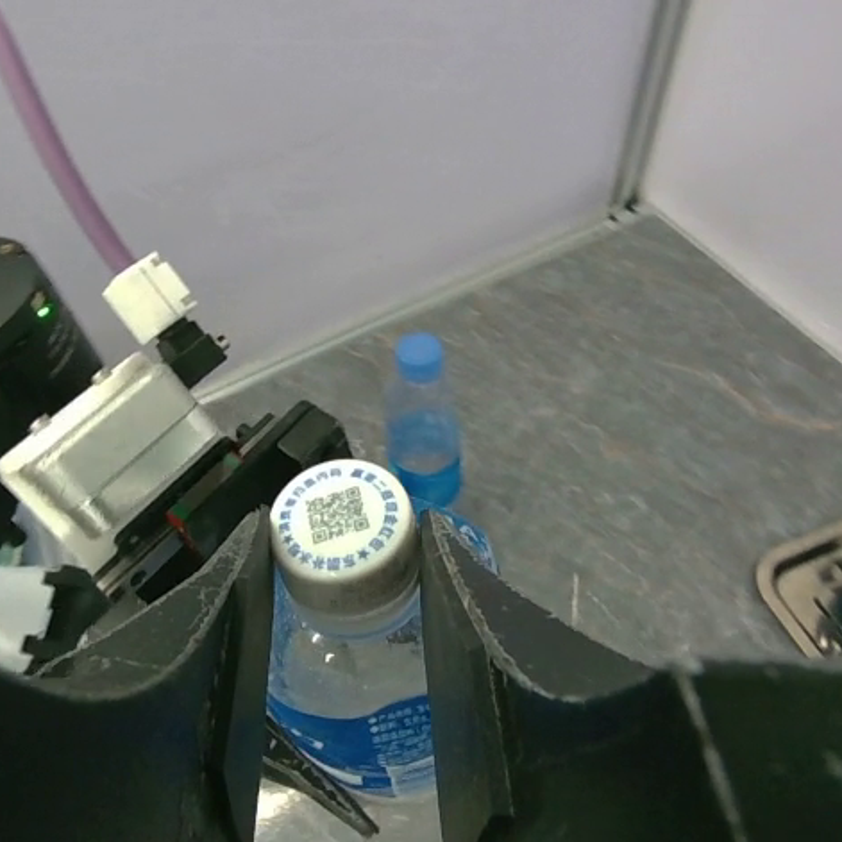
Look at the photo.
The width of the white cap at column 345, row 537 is 2.7 cm.
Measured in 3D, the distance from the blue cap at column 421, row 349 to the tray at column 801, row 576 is 39.0 cm.
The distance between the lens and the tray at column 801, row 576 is 58.3 cm.
